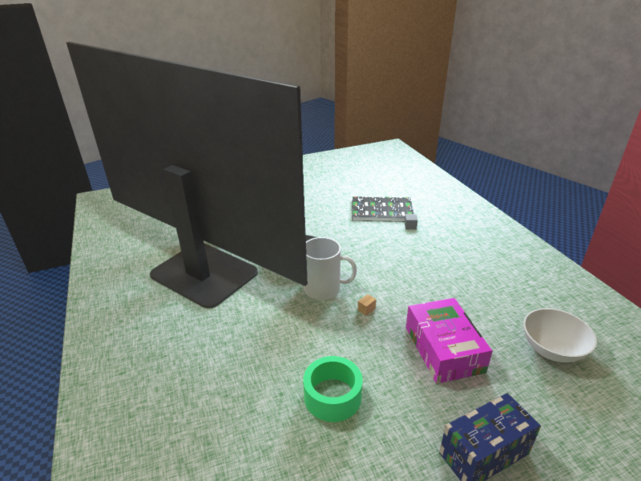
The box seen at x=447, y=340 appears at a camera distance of 84cm.
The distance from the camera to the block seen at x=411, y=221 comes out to 125cm.
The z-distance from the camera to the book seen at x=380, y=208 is 133cm.
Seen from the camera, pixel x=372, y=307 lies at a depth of 99cm.
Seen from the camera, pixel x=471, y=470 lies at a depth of 66cm.
